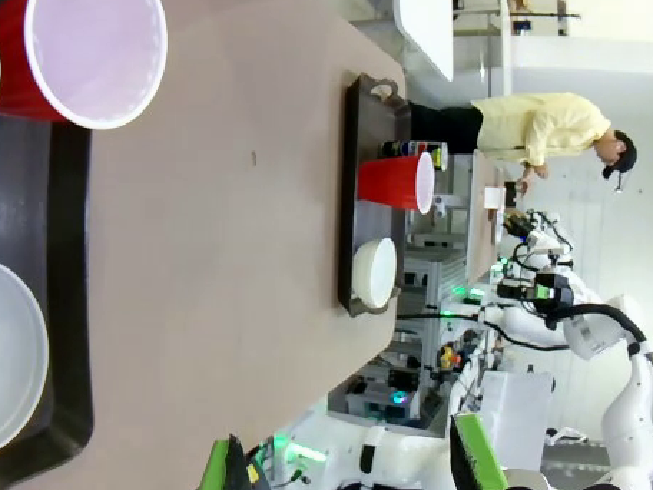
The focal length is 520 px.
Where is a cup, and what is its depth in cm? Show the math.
Pixel: (400, 181)
Edge pixels: (358, 182), (434, 182)
Apparent span = 434 - 358 = 76 px
Actual span ≈ 12.7 cm
Distance from the camera = focal length · actual span / apparent span = 520 · 12.7 / 76 = 86.9 cm
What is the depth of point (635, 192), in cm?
399.4
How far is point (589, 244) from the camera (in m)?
4.234
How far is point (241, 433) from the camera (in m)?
0.590
